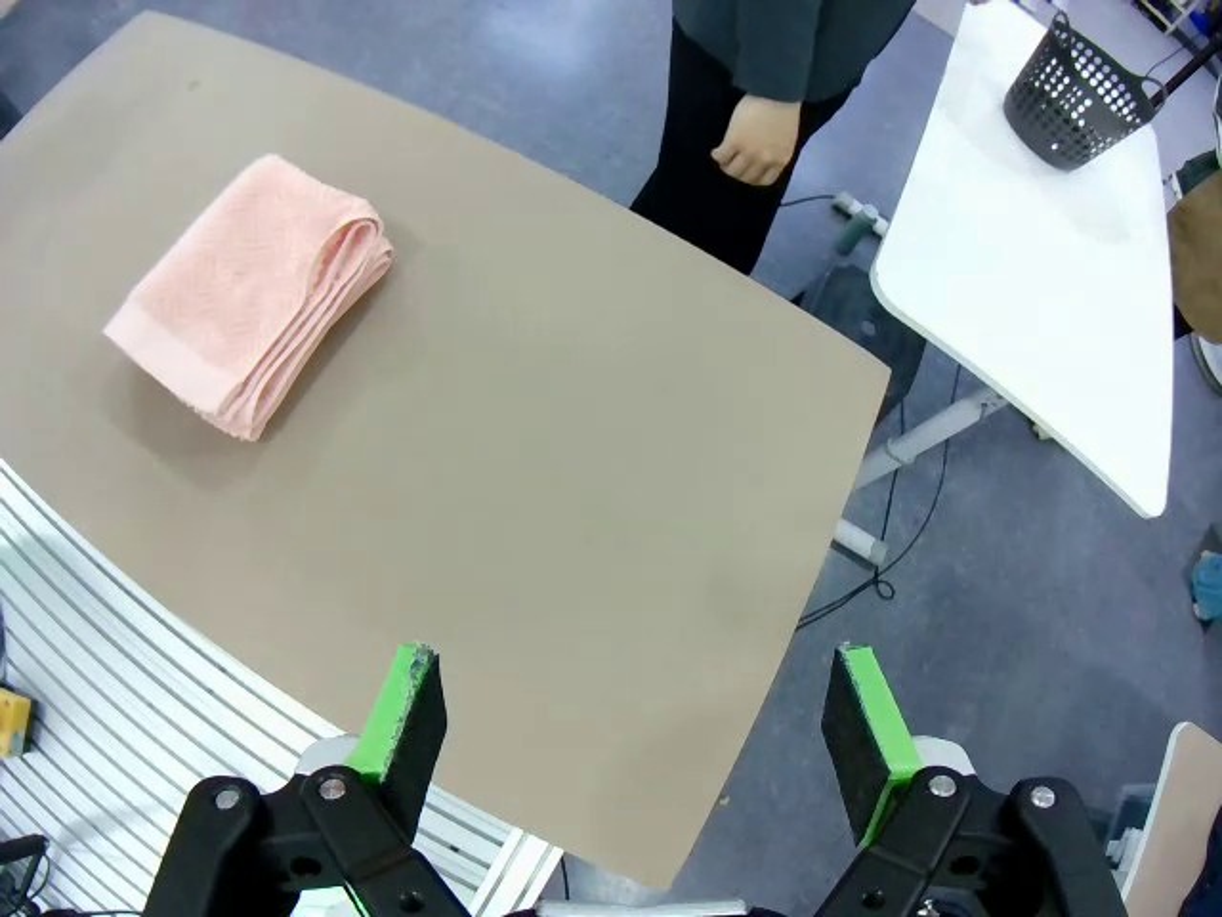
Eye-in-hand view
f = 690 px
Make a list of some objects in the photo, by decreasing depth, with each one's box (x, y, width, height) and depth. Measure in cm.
1. white table: [857, 0, 315, 518]; 86.9 cm
2. black plastic basket: [1004, 11, 159, 159]; 82.6 cm
3. white table: [0, 462, 561, 455]; 61.1 cm
4. pink folded towel: [105, 155, 288, 286]; 54.6 cm

